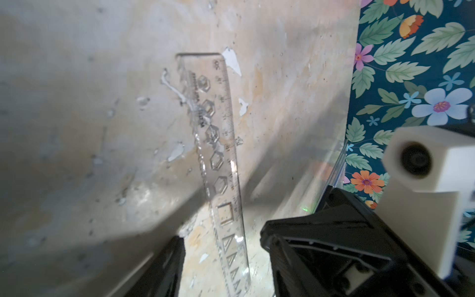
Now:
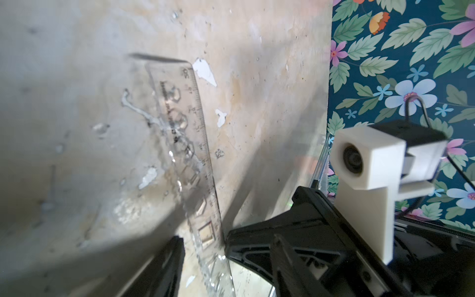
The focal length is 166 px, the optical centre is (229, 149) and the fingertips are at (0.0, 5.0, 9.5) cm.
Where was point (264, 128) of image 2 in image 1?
[282, 123]
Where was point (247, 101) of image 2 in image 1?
[268, 94]
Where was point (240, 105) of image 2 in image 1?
[261, 98]
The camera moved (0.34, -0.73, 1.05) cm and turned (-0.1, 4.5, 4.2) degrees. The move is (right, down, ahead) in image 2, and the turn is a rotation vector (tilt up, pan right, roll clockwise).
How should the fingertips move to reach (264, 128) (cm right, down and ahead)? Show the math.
Match in image 1: (282, 123)
Lens distortion: small
With the camera's turn undone = (282, 123) rotated by (0.1, -4.5, -4.2) degrees = (266, 120)
Parallax in y = 120 − 128 = -8 px, too small to triangulate
Depth by eye ≈ 15.6 cm
Right of the camera ≈ 3.3 cm
Down from the camera ≈ -1.8 cm
Offset = (right, down, depth) − fingertips = (3.3, -1.8, 15.6) − (0.0, 5.0, 9.5) = (3.3, -6.8, 6.1) cm
Between the fingers? no
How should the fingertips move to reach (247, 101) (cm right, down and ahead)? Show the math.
Match in image 1: (268, 94)
Lens distortion: small
With the camera's turn undone = (268, 94) rotated by (0.1, -4.5, -4.2) degrees = (250, 92)
Parallax in y = 92 − 101 = -9 px, too small to triangulate
Depth by eye ≈ 13.1 cm
Right of the camera ≈ 1.4 cm
Down from the camera ≈ -3.5 cm
Offset = (right, down, depth) − fingertips = (1.4, -3.5, 13.1) − (0.0, 5.0, 9.5) = (1.4, -8.5, 3.6) cm
Between the fingers? no
